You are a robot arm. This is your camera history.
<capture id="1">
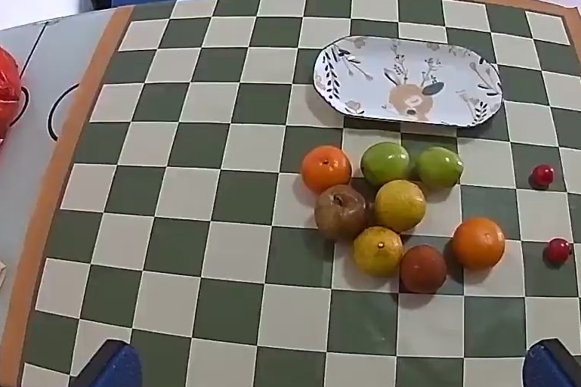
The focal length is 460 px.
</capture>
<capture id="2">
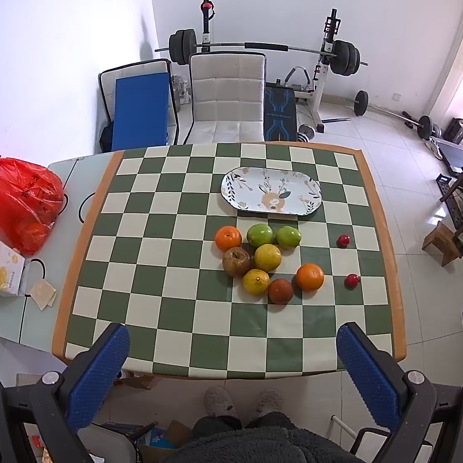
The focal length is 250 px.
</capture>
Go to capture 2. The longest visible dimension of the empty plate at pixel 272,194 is 28.3 centimeters.
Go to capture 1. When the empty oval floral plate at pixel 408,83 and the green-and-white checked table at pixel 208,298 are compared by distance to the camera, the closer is the green-and-white checked table.
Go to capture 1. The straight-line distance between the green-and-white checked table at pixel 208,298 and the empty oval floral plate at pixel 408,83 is 41.2 centimeters.
